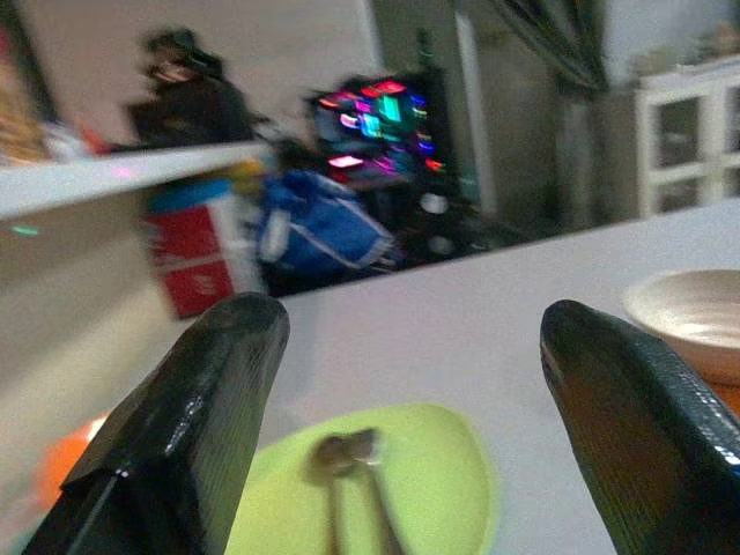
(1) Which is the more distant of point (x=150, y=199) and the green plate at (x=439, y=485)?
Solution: Point (x=150, y=199).
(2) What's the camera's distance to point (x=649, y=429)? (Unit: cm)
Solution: 6.5 cm.
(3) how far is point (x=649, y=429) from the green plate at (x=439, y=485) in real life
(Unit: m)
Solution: 0.319 m.
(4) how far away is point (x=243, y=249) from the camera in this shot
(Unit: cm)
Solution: 92.4 cm.
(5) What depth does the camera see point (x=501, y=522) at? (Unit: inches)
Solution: 12.5 in.
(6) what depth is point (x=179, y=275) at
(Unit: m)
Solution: 0.903 m.
